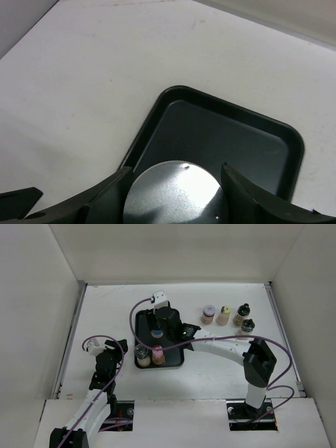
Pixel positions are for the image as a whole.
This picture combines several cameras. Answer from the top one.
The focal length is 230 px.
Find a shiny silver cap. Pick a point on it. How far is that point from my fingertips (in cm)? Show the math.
Where the fingertips would meet: at (177, 171), depth ≈ 14.9 cm
Shiny silver cap: at (172, 215), depth ≈ 10.9 cm
Forward = object depth − fingertip depth = 10.9 − 14.9 = -4.0 cm
Right of the fingertips ≈ -0.1 cm
Down from the fingertips ≈ 1.6 cm
Straight-line distance = √(forward² + right² + down²) = √((-4.0)² + (-0.1)² + 1.6²) = 4.3 cm
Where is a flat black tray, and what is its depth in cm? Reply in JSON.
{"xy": [230, 134], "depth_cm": 37.2}
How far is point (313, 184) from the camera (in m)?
0.341
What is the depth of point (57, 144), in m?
0.367
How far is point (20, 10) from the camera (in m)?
0.476
